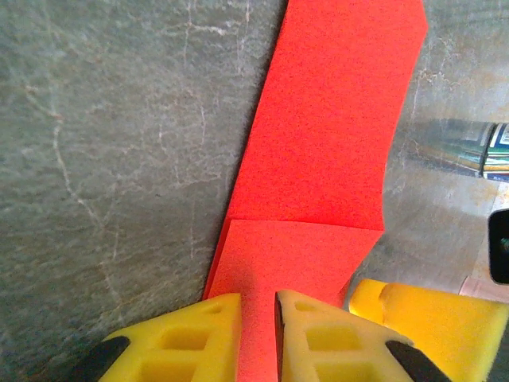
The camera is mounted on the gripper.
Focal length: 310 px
Operator: Check whether the tube located at [499, 151] sits less than 300 mm away from the jaw tips.
Robot: Nope.
Operator: sideways move needed to align with the paper located at [326, 143]?
Robot: 25 mm right.
Operator: If I want the jaws centered on the paper located at [326, 143] vertically in the wrist view, how far up or down do I go?
Robot: 39 mm up.
